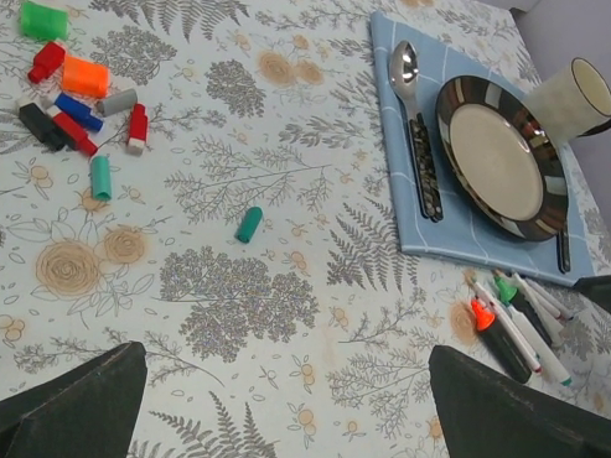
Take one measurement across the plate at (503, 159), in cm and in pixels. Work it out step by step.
Actual size ~ 21.9 cm
Edges: (453, 80), (553, 236)
Apparent size = sqrt((553 - 453)**2 + (236 - 80)**2) = 185 px
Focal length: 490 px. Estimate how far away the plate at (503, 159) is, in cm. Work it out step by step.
Depth = focal length * actual size / apparent size = 490 * 21.9 / 185 = 58.0 cm
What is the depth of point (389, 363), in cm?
42.3
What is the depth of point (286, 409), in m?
0.36
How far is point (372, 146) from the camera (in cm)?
50.4
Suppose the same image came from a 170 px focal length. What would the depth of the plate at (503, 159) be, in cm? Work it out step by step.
Depth = focal length * actual size / apparent size = 170 * 21.9 / 185 = 20.1 cm
